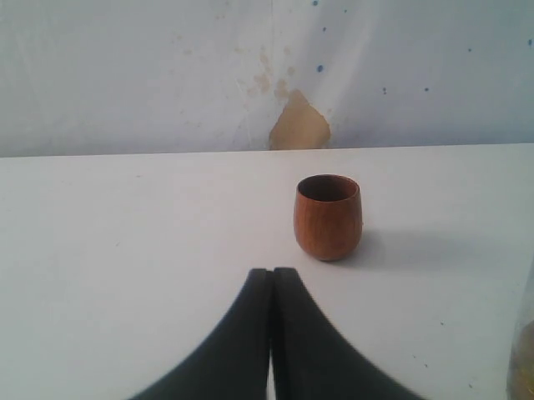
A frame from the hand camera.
For my lab report, what is the width of the wooden cup?
Answer:
7.0 cm
Work out how far the wooden cup is from the camera's viewpoint.
Answer:
40.7 cm
